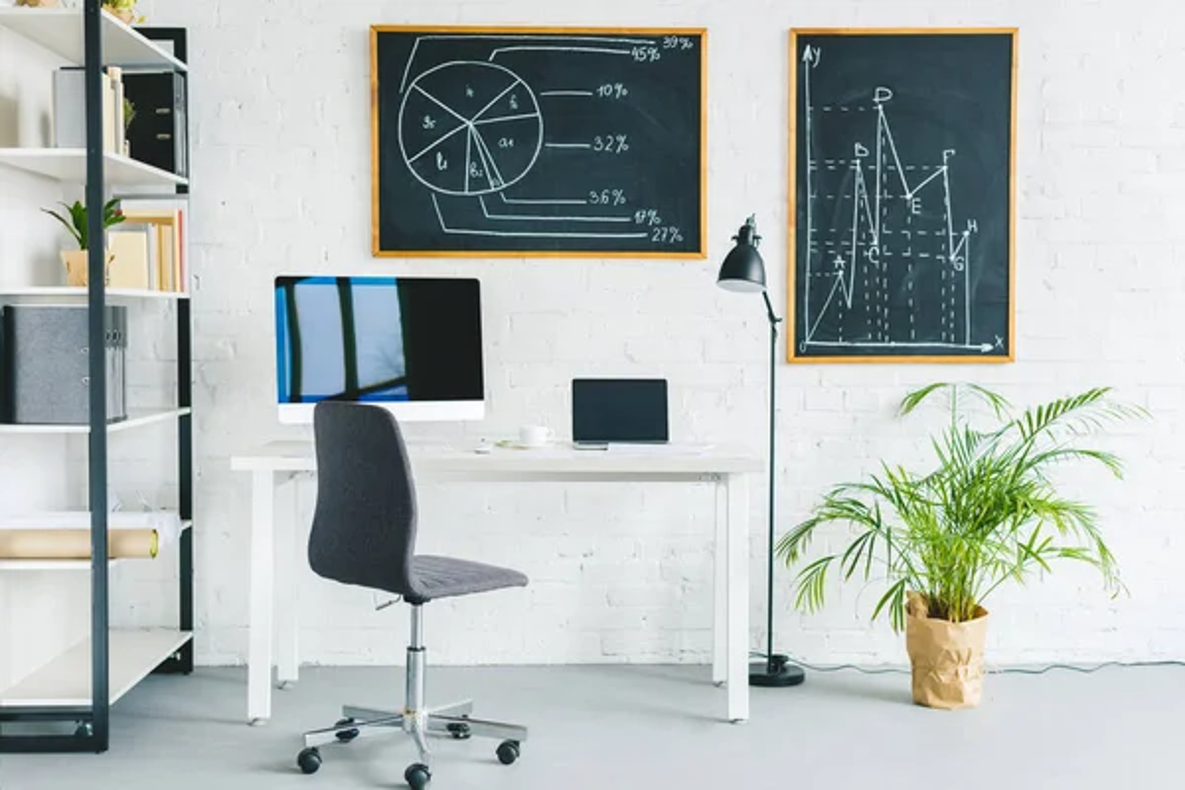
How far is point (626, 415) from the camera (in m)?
3.885
